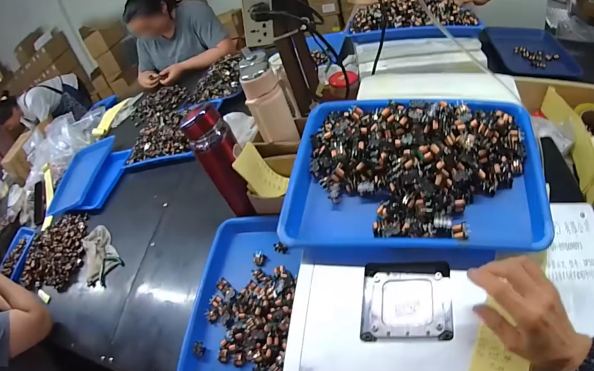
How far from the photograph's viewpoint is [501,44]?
0.895 metres

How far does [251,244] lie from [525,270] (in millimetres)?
488

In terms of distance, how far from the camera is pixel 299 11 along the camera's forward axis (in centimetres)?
62.2

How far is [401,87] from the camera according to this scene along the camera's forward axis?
585mm

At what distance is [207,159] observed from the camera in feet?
1.952

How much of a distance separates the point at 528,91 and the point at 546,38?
533 mm

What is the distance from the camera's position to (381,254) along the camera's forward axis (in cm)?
38.0

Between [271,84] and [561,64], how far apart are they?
2.863 ft

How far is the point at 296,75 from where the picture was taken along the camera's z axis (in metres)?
0.700

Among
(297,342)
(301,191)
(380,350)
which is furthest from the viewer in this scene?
(301,191)

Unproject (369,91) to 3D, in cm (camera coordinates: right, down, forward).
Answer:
(12.3, -17.1, 59.4)

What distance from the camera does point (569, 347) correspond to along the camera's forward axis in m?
0.198

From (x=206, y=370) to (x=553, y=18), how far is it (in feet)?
7.766

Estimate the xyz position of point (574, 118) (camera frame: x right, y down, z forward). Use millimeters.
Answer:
(516, -156, 496)

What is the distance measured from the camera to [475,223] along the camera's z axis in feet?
1.190

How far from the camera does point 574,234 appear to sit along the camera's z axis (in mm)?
312

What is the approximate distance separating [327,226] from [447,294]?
0.173m

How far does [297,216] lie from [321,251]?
0.069m

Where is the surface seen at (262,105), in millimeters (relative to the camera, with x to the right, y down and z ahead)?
(-67, -146, 624)

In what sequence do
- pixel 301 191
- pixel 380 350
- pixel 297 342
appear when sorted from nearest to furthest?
pixel 380 350 → pixel 297 342 → pixel 301 191

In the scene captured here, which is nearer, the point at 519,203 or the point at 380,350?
the point at 380,350

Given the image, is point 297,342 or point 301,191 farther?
point 301,191
